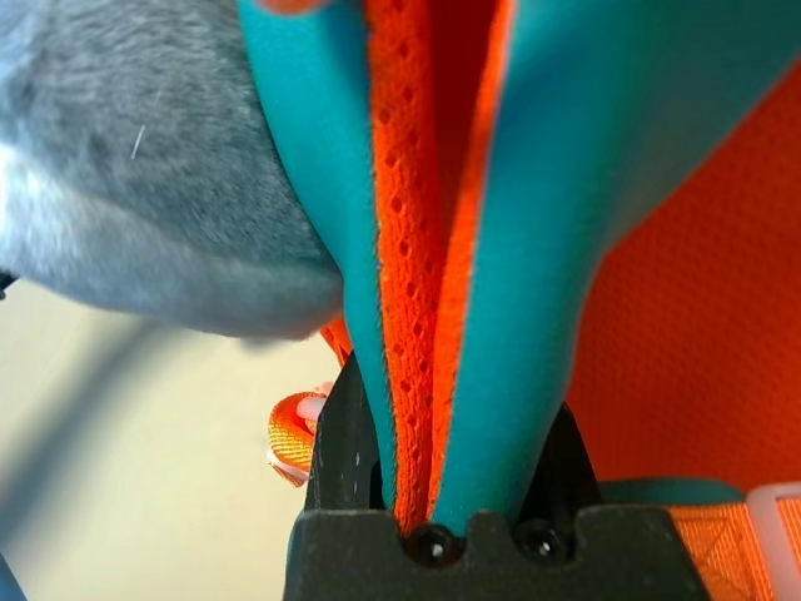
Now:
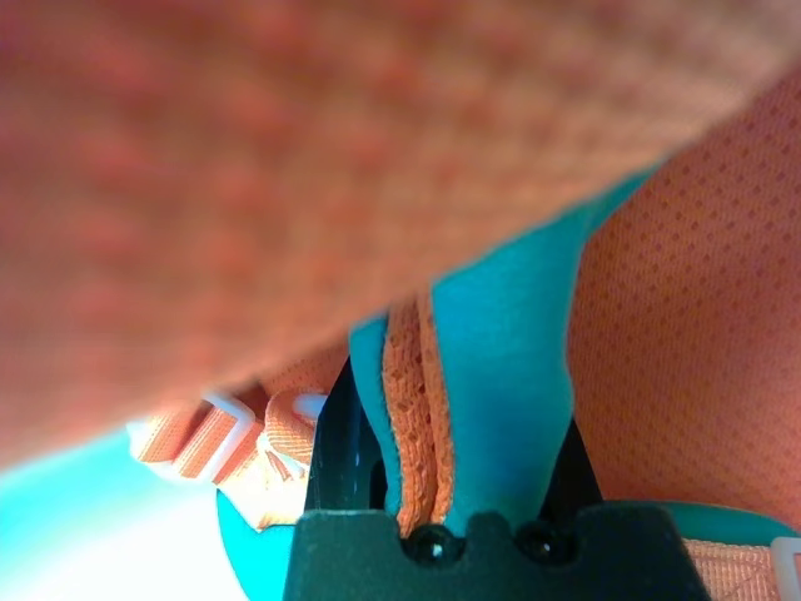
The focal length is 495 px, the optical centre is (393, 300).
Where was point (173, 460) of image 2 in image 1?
hidden
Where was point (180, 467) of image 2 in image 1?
hidden
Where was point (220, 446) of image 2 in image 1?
hidden
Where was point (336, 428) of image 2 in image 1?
on the gripper
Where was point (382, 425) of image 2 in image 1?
moved
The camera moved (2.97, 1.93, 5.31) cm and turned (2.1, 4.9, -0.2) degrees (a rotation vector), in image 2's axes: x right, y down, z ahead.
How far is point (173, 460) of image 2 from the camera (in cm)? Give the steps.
In image 1: hidden, so can't triangulate
Depth by eye ≈ 12.6 cm
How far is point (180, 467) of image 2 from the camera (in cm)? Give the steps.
In image 1: hidden, so can't triangulate
Depth by eye ≈ 12.7 cm
